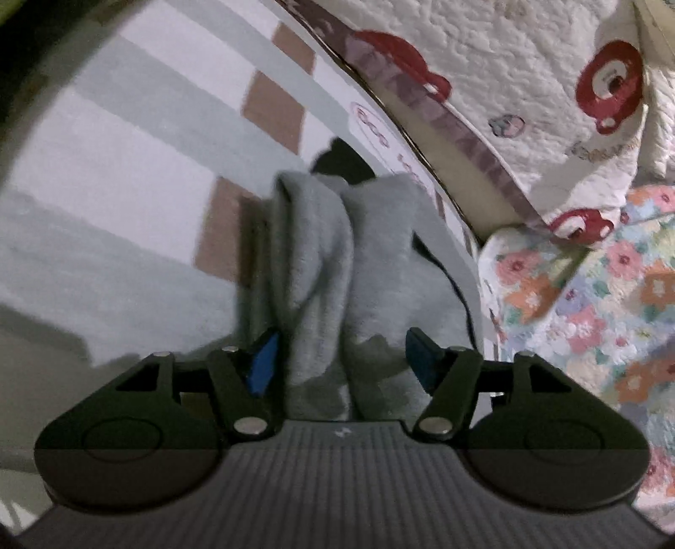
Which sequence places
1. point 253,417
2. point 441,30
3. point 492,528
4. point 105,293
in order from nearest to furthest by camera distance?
point 492,528, point 253,417, point 105,293, point 441,30

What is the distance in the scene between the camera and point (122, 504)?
35 millimetres

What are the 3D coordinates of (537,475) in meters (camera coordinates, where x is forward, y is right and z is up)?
(0.044, 0.037, -0.038)

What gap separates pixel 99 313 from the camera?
104 millimetres

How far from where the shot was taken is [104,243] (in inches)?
4.36

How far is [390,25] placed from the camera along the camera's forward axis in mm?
339

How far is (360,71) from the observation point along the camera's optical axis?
1.383 ft

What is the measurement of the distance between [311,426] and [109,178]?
14.4cm

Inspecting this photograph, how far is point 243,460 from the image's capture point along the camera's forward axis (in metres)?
0.053

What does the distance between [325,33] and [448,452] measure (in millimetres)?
486

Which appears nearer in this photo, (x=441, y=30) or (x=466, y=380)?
(x=466, y=380)

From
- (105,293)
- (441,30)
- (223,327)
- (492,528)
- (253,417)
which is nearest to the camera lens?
(492,528)

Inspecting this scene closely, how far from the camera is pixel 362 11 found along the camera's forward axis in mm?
315

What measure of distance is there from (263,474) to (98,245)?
0.399 feet

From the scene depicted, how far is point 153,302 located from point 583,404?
168mm

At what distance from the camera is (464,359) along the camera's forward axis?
95 mm

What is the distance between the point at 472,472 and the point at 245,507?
0.042 meters

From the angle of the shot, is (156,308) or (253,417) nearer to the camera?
(253,417)

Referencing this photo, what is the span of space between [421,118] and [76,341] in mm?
601

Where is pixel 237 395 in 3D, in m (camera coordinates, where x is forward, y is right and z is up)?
(0.075, -0.028, -0.030)

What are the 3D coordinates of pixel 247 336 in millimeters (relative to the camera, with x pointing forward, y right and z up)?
(171, -54, -32)

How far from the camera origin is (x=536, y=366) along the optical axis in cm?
8.3
